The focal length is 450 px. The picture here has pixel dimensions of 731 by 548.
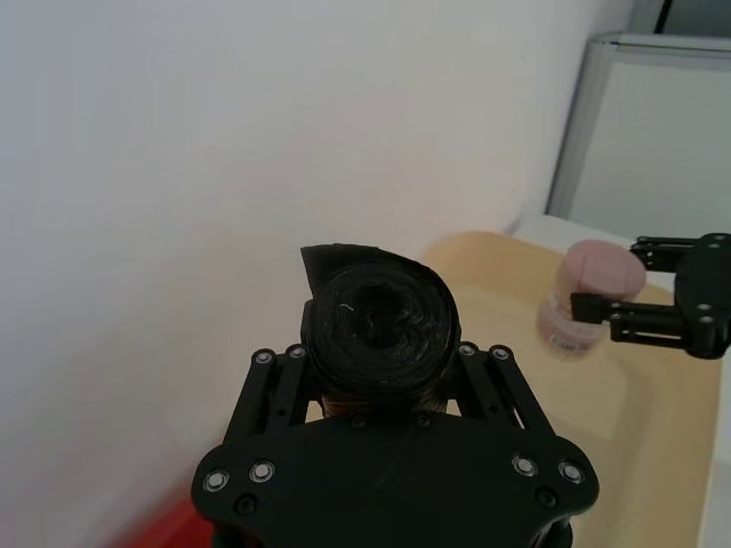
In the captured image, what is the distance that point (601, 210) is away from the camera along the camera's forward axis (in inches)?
26.98

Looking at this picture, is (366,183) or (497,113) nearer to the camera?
(366,183)

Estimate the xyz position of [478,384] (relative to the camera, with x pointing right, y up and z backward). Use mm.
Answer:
(36, -35, -144)

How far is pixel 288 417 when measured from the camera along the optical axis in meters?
0.134

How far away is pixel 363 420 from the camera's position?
0.425 ft

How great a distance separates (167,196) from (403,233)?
23.1cm

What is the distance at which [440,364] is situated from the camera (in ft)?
0.449

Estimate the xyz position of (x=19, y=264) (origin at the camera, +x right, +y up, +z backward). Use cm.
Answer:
(-12.8, 0.4, -16.5)

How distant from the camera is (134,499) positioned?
0.252m

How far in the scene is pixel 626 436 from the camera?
1.108 ft

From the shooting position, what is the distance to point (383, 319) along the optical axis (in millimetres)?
144

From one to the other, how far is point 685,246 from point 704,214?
1.490ft

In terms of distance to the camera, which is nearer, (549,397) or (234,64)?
(234,64)

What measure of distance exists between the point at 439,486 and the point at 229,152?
183 mm

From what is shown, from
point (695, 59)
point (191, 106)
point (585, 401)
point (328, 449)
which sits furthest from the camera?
point (695, 59)

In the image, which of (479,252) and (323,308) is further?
(479,252)

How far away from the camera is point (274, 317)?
305 millimetres

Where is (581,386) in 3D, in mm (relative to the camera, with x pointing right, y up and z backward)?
(186, -95, -381)

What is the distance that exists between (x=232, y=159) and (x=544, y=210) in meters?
0.616

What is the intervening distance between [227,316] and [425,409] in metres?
0.165

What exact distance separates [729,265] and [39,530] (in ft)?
1.214

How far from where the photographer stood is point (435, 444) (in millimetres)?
120

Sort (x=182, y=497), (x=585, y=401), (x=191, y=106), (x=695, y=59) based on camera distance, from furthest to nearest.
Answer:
(x=695, y=59), (x=585, y=401), (x=182, y=497), (x=191, y=106)
